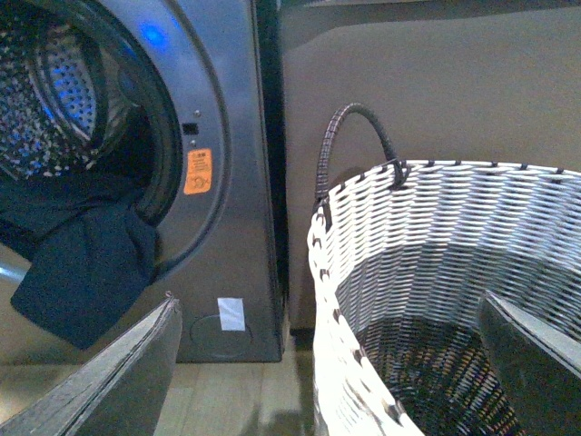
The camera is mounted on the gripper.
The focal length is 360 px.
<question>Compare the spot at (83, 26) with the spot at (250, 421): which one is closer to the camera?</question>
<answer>the spot at (83, 26)</answer>
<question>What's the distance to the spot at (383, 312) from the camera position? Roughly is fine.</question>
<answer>about 45 centimetres</answer>
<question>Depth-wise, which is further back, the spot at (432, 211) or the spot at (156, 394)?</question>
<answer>the spot at (432, 211)</answer>
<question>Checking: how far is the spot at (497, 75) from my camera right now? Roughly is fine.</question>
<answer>about 36 centimetres</answer>
